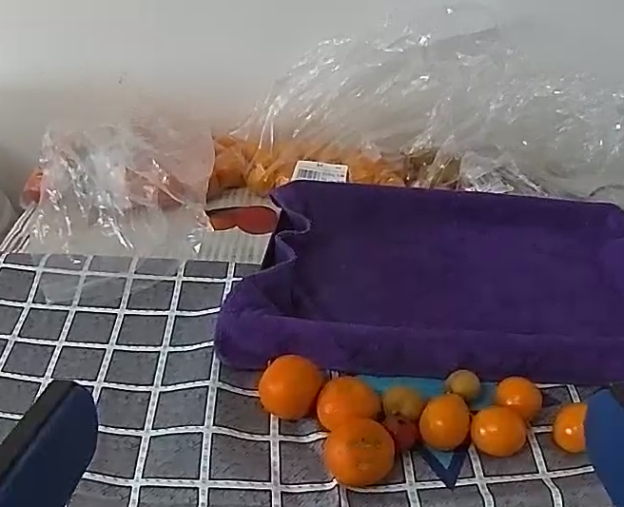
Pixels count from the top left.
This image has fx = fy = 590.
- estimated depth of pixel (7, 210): 668 mm.
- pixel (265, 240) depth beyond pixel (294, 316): 108 mm.
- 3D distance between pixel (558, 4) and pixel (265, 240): 430 mm.
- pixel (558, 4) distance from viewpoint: 590 mm.
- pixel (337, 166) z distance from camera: 592 mm.
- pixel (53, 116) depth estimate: 672 mm.
